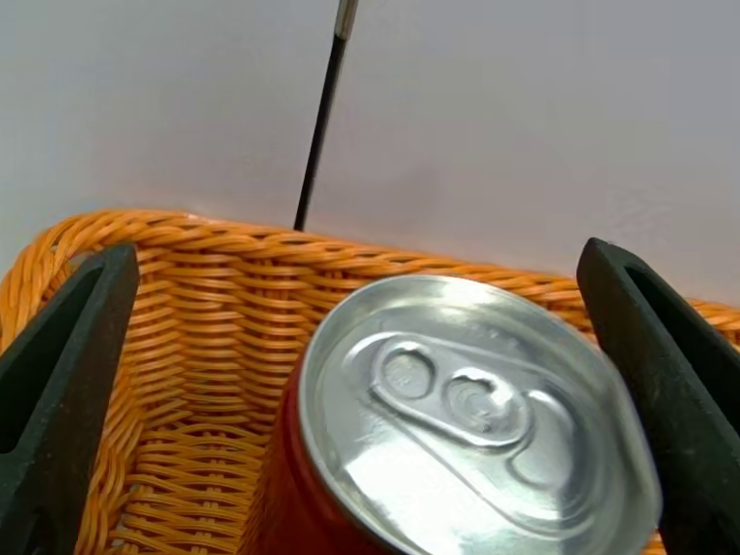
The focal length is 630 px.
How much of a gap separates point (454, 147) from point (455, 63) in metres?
0.029

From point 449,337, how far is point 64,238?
14.4cm

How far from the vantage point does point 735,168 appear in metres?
0.214

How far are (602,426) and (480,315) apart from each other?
2.5 centimetres

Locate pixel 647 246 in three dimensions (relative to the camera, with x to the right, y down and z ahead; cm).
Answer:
(9.8, -1.1, 23.7)

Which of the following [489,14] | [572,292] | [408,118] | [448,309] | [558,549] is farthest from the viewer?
[572,292]

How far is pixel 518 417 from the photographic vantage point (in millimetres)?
96

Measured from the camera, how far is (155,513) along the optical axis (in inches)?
8.42

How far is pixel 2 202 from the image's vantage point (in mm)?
212

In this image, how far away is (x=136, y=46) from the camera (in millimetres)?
173

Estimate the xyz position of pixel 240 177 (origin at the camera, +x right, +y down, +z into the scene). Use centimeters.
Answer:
(-4.4, -3.3, 20.8)

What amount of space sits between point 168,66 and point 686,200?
17.3cm

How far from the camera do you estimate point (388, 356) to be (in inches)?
3.82

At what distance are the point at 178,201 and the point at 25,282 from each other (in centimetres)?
5.8

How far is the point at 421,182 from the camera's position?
21.2cm

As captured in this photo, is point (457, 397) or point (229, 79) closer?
point (457, 397)

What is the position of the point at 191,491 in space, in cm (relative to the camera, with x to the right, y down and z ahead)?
(-6.5, 7.8, 22.3)

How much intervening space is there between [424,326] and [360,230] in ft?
0.410

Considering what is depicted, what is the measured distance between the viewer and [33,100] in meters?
0.185

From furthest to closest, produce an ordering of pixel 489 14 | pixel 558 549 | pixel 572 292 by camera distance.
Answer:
pixel 572 292
pixel 489 14
pixel 558 549

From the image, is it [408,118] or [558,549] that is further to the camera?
[408,118]

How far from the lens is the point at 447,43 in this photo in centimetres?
17.8

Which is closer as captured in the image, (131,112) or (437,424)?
(437,424)
